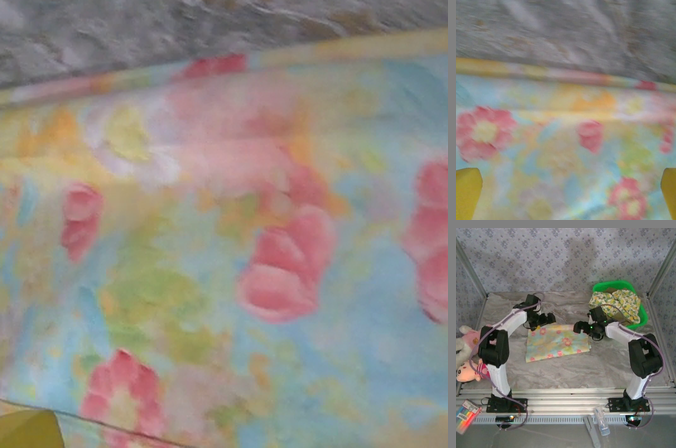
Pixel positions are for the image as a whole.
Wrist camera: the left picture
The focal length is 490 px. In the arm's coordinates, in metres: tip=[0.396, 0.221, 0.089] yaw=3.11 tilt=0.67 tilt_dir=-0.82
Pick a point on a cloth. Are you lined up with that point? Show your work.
Cloth: at (273, 282)
Where the gripper would land, going straight down: (393, 371)
Gap right in the picture ~ -0.039 m
Gap up in the picture ~ 0.025 m
Picture right, in the arm's axes = (cos(yaw), sin(yaw)) = (cos(3.11), sin(3.11)) = (-1.000, 0.032)
Picture up, in the arm's axes = (-sin(yaw), cos(yaw)) = (-0.032, -1.000)
Move = gap right * picture right + gap up * picture up = -0.039 * (-1.000, 0.032) + 0.025 * (-0.032, -1.000) = (0.038, -0.026) m
New position = tip + move = (0.396, 0.221) + (0.038, -0.026) = (0.434, 0.195) m
Length of the move = sqrt(0.038**2 + (-0.026)**2) = 0.046 m
Lined up (within 0.02 m)? 0.046 >= 0.02, so no
